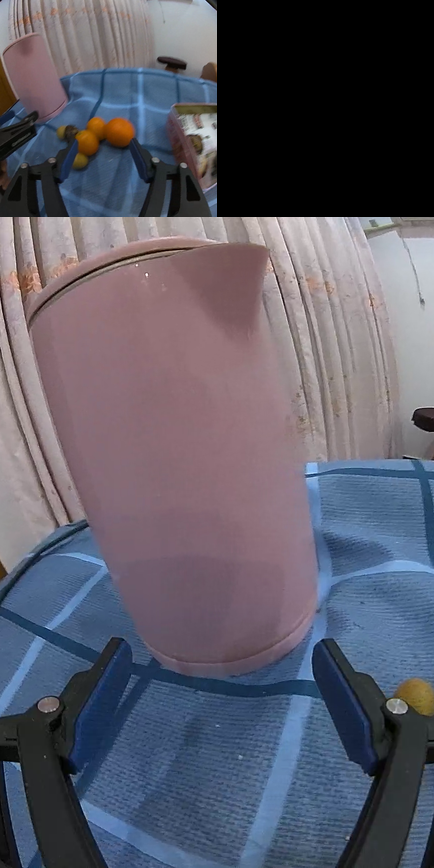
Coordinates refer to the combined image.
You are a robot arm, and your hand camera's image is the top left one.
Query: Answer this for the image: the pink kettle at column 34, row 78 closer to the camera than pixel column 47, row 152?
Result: no
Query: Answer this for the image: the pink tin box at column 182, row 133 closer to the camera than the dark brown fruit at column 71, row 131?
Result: yes
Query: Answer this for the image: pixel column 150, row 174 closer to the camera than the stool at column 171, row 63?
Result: yes
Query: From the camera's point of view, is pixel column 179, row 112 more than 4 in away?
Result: yes
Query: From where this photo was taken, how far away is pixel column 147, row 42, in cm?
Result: 166.1 cm
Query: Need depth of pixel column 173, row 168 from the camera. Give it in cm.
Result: 6.2 cm
